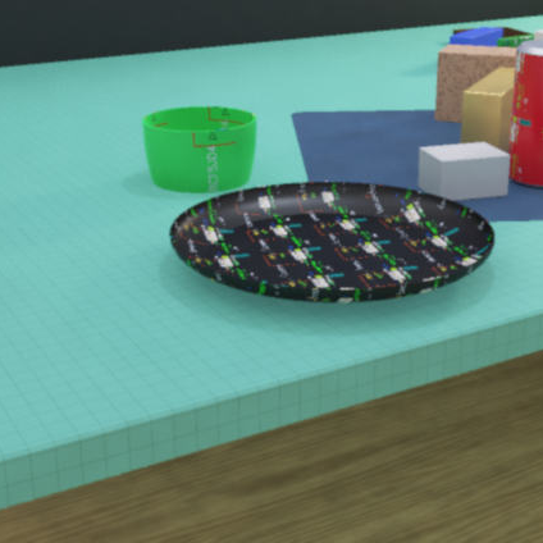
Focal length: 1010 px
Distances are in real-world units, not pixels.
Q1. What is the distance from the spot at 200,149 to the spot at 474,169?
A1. 233 mm

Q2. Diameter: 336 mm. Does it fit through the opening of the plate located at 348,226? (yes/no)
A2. no

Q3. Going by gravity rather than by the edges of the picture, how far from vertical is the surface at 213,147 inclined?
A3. 2 degrees

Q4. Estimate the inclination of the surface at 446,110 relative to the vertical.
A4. 0 degrees

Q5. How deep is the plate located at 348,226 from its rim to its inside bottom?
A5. 19 mm

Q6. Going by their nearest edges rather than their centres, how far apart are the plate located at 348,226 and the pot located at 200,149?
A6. 71 mm

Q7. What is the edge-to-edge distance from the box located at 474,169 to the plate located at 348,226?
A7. 52 mm

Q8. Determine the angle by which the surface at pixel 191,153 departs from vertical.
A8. 3 degrees

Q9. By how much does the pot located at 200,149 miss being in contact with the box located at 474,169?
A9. 145 mm

